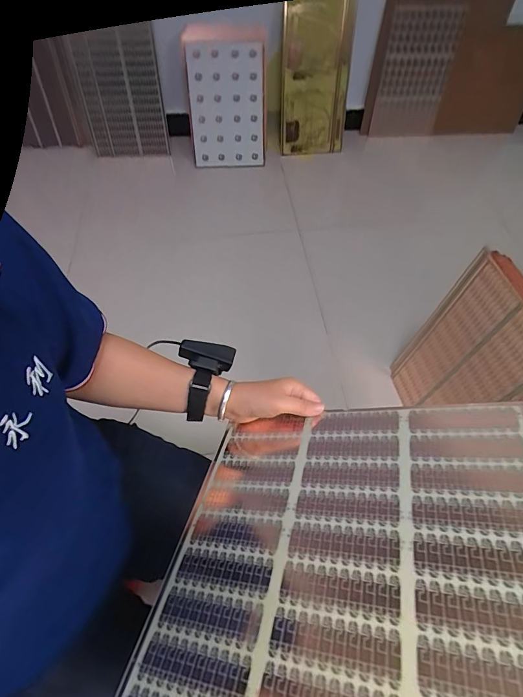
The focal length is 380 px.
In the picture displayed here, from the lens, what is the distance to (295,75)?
4.864 ft

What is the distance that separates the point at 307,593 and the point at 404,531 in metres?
0.10

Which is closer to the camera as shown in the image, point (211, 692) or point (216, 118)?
point (211, 692)

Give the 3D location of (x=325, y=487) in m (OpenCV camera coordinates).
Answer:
(0.067, 0.144, 0.389)

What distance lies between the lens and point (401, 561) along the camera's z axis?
314 mm

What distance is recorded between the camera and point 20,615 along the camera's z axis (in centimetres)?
27.9

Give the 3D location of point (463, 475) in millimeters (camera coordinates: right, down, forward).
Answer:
(188, 118, 350)

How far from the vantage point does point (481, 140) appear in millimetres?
1766

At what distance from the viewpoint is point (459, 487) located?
34.3cm

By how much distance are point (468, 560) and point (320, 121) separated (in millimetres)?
1645

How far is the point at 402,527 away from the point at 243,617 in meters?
0.16

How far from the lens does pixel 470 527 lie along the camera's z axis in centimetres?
31.5

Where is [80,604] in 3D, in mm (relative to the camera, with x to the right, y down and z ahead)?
(-179, 254, 372)

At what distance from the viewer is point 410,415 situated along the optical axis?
1.366ft

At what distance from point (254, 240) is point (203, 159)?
1.317 ft

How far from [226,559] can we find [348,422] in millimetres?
198

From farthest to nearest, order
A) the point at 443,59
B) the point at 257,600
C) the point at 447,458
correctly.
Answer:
1. the point at 443,59
2. the point at 447,458
3. the point at 257,600

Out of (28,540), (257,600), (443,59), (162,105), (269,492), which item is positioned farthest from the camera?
(162,105)

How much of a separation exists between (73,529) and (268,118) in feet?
5.83

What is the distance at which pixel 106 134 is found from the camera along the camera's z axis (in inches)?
58.46

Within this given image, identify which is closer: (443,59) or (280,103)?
(443,59)

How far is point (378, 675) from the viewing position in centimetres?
26.4

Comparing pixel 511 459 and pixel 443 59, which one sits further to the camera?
pixel 443 59
